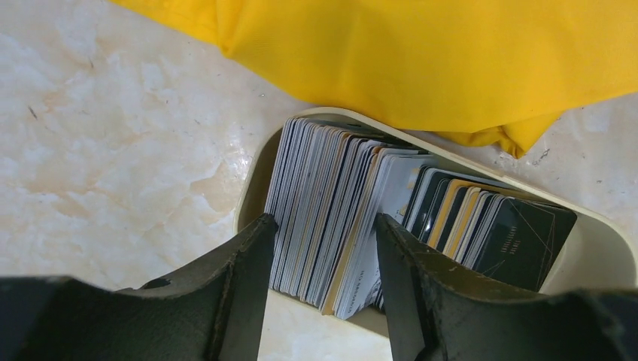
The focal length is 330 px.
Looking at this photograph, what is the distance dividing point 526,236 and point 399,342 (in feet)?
0.334

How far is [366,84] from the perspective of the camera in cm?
13.4

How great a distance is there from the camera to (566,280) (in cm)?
19.0

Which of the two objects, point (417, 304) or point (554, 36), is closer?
point (417, 304)

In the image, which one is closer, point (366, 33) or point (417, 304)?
point (417, 304)

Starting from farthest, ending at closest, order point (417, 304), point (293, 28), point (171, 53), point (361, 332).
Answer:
point (361, 332) > point (171, 53) > point (293, 28) > point (417, 304)

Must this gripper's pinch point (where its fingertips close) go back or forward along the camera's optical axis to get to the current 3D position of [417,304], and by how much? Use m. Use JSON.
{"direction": "back", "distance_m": 0.067}

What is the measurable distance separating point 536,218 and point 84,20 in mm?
276

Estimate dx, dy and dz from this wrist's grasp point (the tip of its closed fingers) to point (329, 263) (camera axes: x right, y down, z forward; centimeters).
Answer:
(0.2, 1.9, 0.3)

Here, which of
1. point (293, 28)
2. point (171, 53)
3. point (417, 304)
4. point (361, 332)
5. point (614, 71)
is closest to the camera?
point (417, 304)

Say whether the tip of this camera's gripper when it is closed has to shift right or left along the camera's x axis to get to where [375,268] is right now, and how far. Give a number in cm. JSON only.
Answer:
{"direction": "right", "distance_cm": 2.5}

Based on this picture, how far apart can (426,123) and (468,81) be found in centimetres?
2.3

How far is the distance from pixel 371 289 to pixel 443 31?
0.125 meters

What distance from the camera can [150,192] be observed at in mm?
213

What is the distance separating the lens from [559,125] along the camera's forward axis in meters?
0.173

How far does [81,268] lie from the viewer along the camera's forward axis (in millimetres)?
236

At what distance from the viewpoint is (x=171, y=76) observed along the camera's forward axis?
193mm

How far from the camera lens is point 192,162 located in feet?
0.671

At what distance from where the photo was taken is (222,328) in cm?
7.6

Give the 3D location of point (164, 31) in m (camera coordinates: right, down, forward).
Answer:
(-0.093, -0.087, 0.188)

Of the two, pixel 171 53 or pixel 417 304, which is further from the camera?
pixel 171 53

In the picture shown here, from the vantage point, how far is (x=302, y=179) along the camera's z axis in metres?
0.145

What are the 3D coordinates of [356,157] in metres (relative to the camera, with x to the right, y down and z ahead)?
(0.014, -0.010, 0.139)

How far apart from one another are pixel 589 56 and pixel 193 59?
19.5 centimetres

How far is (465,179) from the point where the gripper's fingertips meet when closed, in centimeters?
7.6

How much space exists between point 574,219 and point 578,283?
47 mm

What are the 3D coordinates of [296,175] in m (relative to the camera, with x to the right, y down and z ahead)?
(-0.012, -0.002, 0.145)
